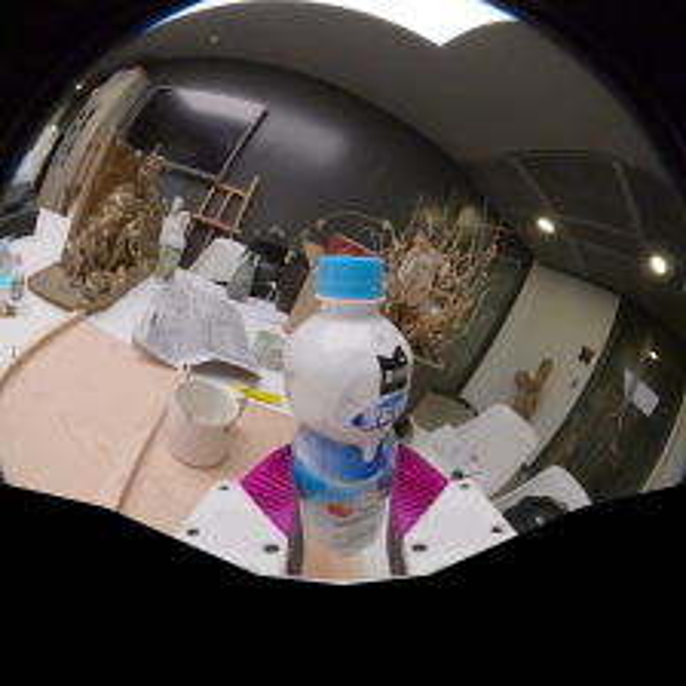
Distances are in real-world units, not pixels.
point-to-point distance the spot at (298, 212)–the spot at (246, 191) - 0.54 meters
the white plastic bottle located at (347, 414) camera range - 0.09 meters
